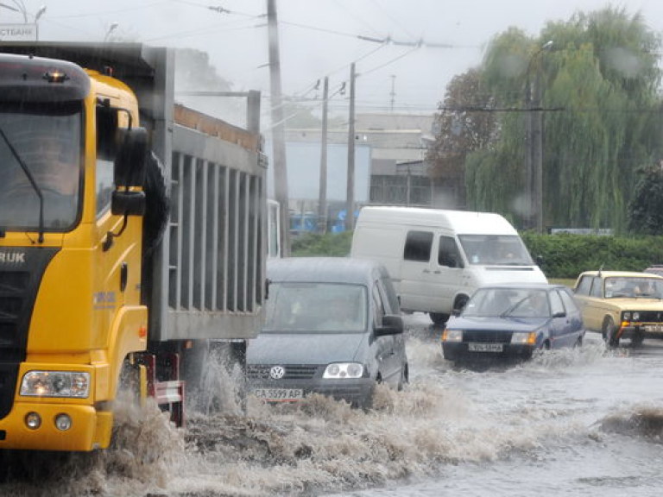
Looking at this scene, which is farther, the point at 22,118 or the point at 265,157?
the point at 265,157

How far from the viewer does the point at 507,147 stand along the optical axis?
50.8 metres

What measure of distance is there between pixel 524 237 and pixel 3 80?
132 ft

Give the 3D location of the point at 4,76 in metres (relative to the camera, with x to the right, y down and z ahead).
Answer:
(-1.83, -0.97, 7.91)

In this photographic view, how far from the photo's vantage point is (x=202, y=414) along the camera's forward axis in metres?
11.5

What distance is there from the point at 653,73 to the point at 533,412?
36764 mm

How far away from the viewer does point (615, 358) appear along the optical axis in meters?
23.8

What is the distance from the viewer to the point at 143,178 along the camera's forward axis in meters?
8.16

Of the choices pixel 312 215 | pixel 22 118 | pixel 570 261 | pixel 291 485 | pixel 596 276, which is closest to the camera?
pixel 22 118

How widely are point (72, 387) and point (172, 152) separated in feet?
7.45

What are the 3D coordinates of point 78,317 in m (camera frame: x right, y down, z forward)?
(-1.40, 0.38, 7.79)

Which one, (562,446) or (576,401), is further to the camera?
(576,401)

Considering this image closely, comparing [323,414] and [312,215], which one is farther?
[312,215]

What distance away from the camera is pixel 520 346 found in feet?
70.1

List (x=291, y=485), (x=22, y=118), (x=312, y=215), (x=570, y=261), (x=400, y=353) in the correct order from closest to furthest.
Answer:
(x=22, y=118) < (x=291, y=485) < (x=400, y=353) < (x=570, y=261) < (x=312, y=215)

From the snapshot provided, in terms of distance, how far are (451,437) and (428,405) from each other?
2.37 metres

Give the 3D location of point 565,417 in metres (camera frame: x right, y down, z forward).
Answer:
(2.55, 1.84, 15.34)

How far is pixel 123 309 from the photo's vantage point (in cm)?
848

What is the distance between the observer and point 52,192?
788 centimetres

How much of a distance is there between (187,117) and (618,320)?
702 inches

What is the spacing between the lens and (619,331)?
86.5 ft

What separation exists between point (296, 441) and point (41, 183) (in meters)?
3.81

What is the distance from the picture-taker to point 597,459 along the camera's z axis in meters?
12.2
